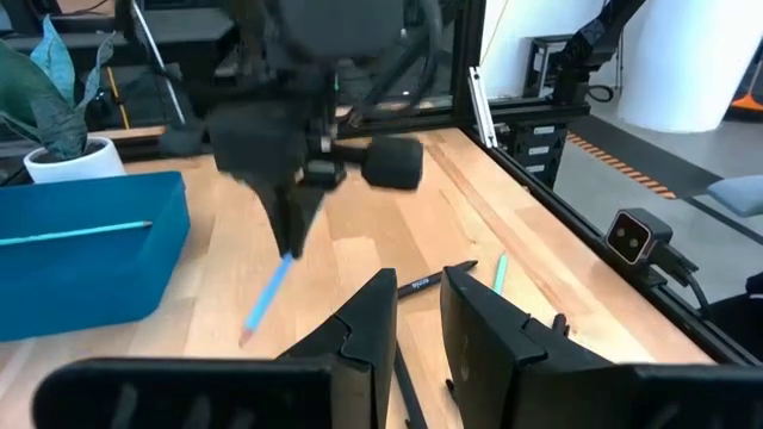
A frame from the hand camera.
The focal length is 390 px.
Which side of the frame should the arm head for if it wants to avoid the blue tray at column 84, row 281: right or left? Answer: right
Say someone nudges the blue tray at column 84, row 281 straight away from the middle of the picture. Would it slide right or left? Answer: left
